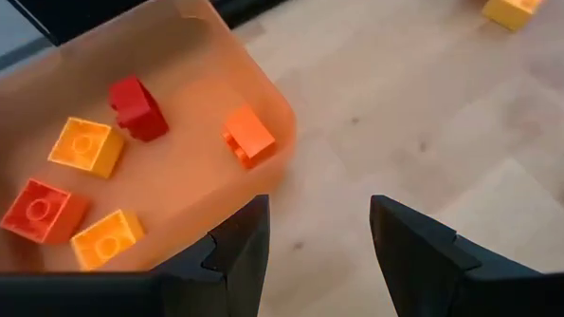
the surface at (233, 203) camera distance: 189 millimeters
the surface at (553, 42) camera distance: 238 millimeters
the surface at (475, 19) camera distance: 249 millimeters
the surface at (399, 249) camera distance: 79 millimeters
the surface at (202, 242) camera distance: 72 millimeters
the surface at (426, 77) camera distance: 233 millimeters
